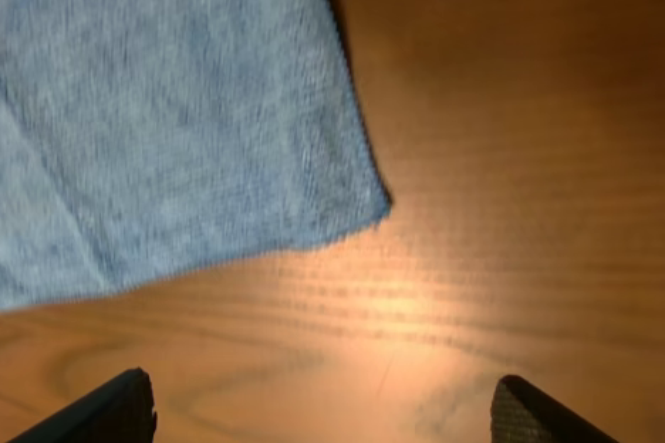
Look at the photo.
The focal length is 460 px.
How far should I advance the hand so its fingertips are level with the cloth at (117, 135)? Along where the gripper points, the separation between its tips and the cloth at (117, 135) is 11.6 cm.
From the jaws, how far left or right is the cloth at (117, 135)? Taken left-right from the claw, the cloth at (117, 135) is located 8.4 cm left.
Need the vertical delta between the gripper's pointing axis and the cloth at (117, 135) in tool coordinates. In the end effector frame, the vertical misalignment between the approach axis and the cloth at (117, 135) is 3.2 cm up.
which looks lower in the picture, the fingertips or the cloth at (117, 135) The fingertips are lower in the picture.
